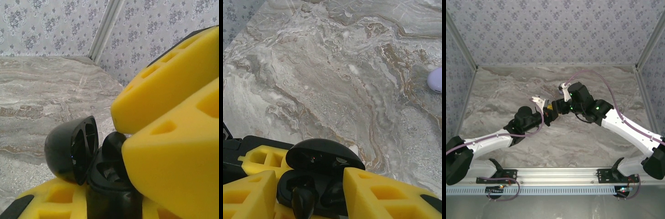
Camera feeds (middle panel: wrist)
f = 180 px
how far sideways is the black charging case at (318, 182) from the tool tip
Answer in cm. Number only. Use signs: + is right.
+0.5

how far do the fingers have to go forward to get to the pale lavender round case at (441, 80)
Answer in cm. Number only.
22.9

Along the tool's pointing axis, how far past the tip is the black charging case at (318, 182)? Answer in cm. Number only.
0.6

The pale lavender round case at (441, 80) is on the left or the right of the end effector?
right

